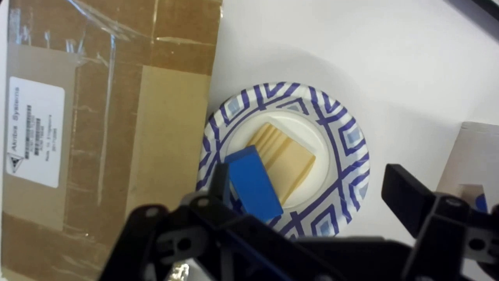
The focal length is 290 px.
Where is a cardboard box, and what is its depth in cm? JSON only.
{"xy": [110, 63], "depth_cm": 19.8}
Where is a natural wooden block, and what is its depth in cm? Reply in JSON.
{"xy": [288, 160], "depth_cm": 27.5}
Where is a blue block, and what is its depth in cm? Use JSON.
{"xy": [248, 176], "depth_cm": 24.9}
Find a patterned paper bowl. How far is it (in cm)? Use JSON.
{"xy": [288, 104], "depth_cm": 25.2}
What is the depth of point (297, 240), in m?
0.099
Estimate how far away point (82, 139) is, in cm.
21.3
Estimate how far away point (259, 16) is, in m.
0.257
